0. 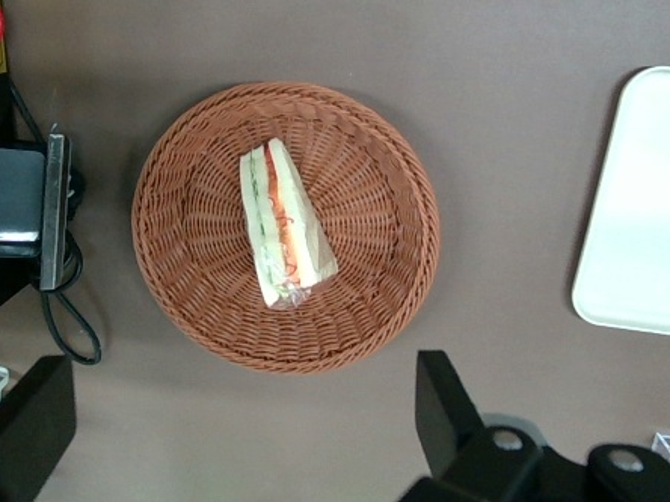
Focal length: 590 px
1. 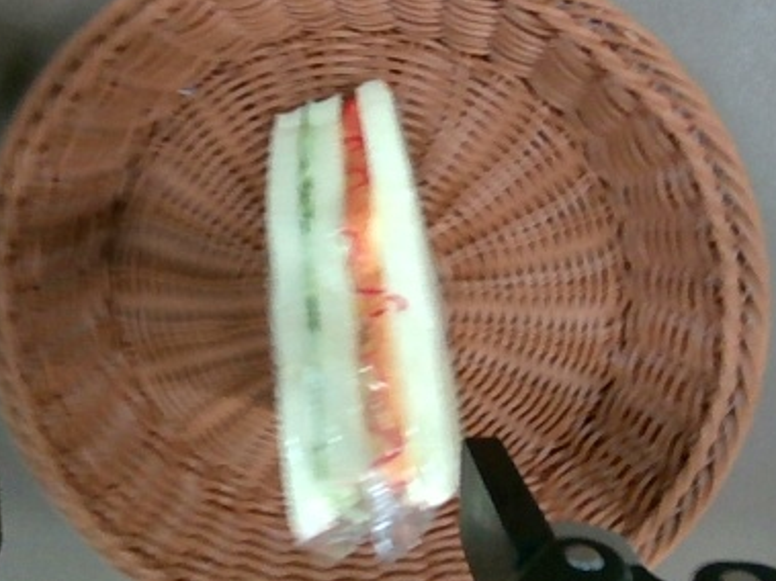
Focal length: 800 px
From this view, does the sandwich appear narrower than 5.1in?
Yes.

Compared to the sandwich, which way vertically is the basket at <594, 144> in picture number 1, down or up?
Up.

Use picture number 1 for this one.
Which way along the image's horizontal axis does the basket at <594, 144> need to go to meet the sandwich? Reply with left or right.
Left.

